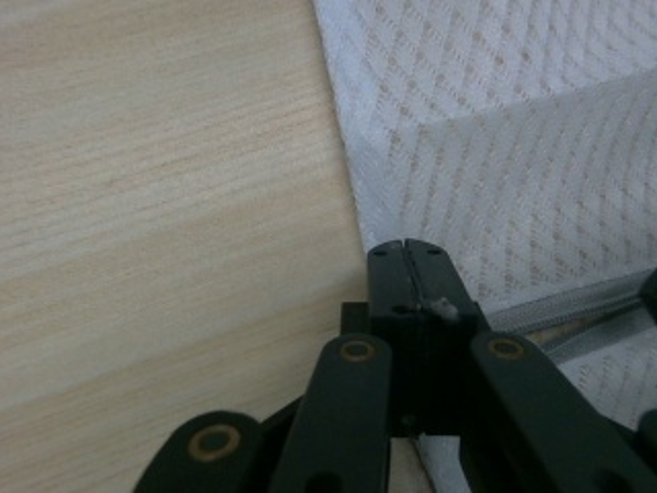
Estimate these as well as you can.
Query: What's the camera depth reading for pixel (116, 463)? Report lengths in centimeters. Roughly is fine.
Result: 11
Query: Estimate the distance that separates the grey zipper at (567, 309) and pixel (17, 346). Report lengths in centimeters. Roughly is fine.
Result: 13
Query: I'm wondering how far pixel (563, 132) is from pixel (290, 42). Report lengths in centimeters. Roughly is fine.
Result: 8
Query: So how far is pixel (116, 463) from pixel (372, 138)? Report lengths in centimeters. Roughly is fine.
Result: 10
